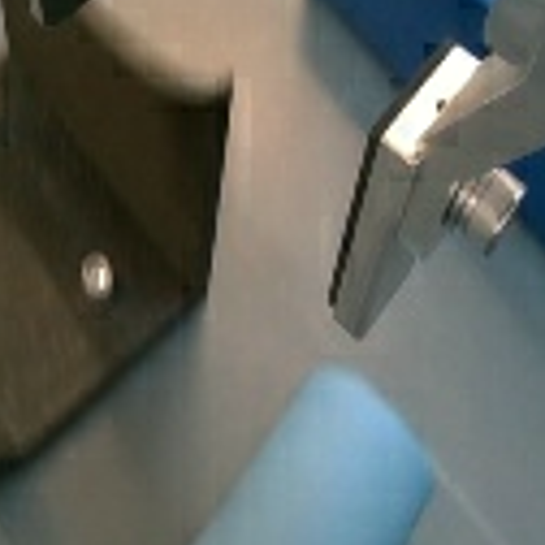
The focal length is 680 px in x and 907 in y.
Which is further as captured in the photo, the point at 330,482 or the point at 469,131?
the point at 330,482

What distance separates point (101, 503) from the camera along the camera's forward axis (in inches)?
7.77

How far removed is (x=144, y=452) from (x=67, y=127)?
10.2 cm

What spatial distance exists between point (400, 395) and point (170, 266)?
8.3 centimetres

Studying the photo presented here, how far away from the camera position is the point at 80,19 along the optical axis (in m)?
0.21

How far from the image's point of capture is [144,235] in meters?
0.24

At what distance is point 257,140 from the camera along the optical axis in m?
0.28

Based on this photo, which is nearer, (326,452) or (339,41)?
(326,452)

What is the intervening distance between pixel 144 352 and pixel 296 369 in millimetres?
51

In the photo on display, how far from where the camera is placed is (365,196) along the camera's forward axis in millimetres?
126

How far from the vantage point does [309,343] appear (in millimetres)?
236

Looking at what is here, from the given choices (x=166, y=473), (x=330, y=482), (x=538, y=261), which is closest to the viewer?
(x=330, y=482)

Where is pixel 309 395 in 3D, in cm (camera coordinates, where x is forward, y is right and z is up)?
(20.0, 1.0, -2.7)

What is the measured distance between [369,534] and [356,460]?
0.01 metres

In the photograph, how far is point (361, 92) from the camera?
298 mm

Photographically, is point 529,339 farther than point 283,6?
No

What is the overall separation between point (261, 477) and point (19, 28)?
6.31 inches

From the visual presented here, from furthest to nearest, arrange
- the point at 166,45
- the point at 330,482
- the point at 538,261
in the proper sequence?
1. the point at 166,45
2. the point at 538,261
3. the point at 330,482

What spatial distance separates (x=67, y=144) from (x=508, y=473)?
0.571 feet

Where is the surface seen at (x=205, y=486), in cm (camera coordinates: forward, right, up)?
(20.6, -2.1, -4.9)

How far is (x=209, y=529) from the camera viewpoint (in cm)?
18.1

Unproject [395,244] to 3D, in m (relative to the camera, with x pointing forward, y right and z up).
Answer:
(0.127, 0.022, 0.004)

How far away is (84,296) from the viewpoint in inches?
8.66
